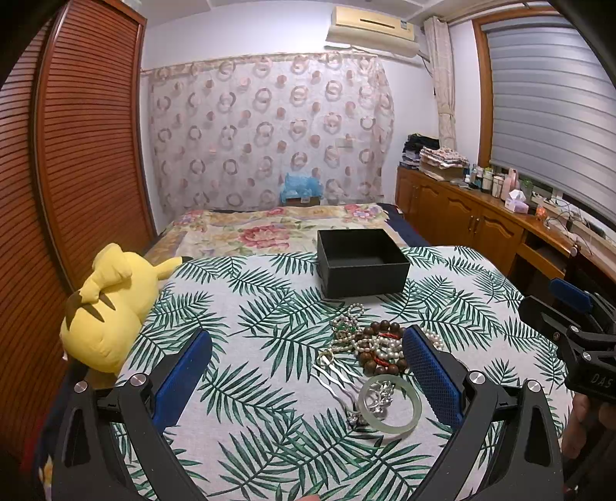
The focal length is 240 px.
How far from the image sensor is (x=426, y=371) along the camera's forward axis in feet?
0.27

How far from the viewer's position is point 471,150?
155.0cm

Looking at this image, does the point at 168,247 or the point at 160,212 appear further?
the point at 160,212

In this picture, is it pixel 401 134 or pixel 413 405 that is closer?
pixel 413 405

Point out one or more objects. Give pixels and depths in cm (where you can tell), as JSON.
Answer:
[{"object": "palm-leaf cloth", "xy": [246, 308], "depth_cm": 33.8}, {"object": "open black box", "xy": [362, 260]}, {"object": "silver hair comb", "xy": [339, 379], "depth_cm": 23.9}, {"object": "floral bed cover", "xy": [269, 227], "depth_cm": 132.1}, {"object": "slatted wooden wardrobe", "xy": [77, 173]}, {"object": "yellow plush toy", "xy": [107, 304], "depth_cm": 45.4}]

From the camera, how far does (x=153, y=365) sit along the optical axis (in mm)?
234

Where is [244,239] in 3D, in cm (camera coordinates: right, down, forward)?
(-33.0, -11.9, 120.4)

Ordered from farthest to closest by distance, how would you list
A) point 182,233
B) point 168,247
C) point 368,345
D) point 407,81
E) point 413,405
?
point 407,81 > point 182,233 > point 168,247 > point 368,345 > point 413,405

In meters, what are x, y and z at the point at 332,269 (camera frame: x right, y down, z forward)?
(0.034, 0.009, 0.328)

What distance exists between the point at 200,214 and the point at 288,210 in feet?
1.91

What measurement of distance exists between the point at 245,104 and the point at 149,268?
1.78 meters

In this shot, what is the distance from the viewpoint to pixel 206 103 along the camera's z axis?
1625mm

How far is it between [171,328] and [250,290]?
0.14 m

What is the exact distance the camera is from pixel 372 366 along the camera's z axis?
9.48 inches

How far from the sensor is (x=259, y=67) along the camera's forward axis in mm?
1544

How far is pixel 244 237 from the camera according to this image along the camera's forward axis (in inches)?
48.23

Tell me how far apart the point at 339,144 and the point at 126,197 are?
180.7 cm

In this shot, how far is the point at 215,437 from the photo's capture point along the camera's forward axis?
0.562 ft
